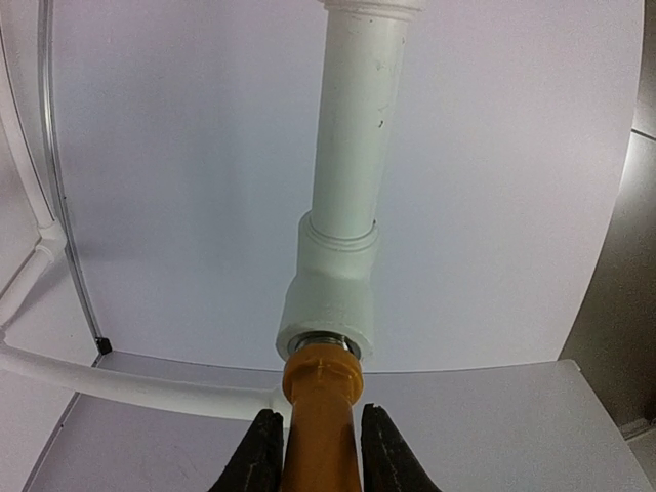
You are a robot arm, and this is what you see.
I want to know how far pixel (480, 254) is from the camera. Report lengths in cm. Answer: ~51.6 cm.
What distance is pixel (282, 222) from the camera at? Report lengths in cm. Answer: ~48.9 cm.
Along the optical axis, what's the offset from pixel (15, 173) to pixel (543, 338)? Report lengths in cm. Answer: ~28.0 cm.
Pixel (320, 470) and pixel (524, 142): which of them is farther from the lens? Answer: Pixel (524, 142).
